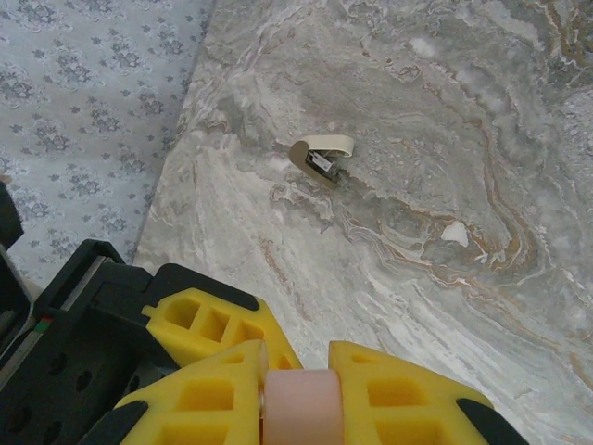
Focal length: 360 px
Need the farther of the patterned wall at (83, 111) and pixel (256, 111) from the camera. The more distant is the patterned wall at (83, 111).
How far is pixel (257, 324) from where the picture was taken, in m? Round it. Approximately 0.13 metres.
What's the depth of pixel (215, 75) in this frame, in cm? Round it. It's about 58 centimetres away.
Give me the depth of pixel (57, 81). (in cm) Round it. Pixel (57, 81) sits about 56 centimetres away.
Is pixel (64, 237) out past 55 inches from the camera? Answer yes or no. no
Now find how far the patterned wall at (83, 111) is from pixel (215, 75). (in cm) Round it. ~23 centimetres
